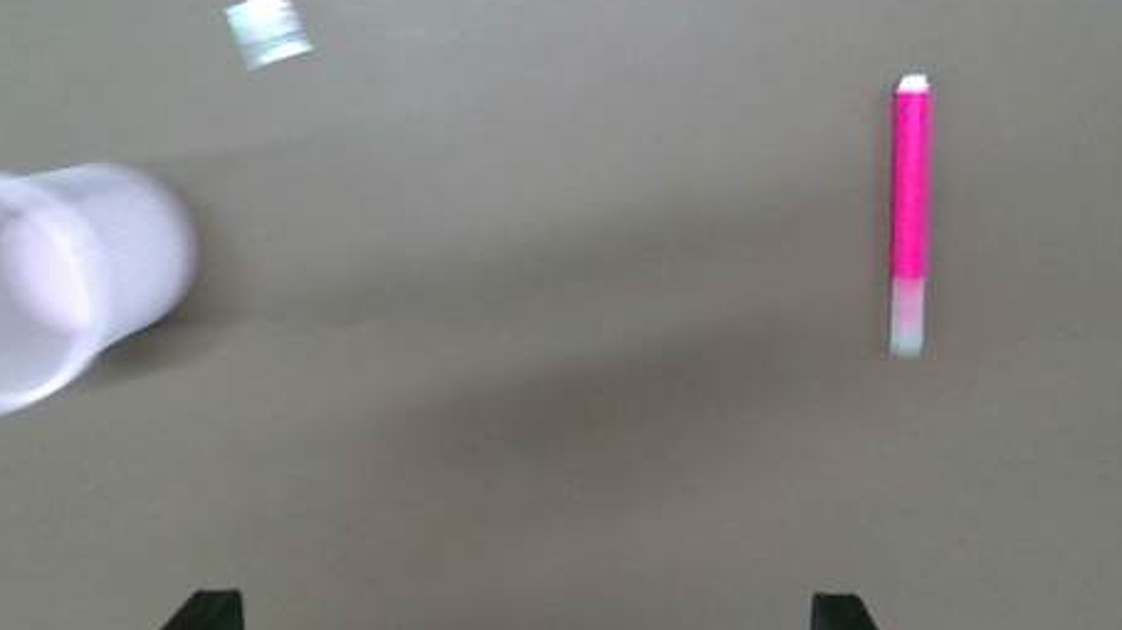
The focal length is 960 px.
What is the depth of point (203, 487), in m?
0.467
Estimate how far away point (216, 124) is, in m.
0.436
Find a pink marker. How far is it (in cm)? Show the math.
Pixel: (910, 181)
Edge pixels: (904, 354), (913, 75)
Span in the image = sqrt((913 - 904)**2 + (354 - 75)**2) = 279 px
True span ~ 13.5 cm
Distance from the camera = focal length * true span / span in the image = 960 * 13.5 / 279 = 46.5 cm
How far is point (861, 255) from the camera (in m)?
0.461
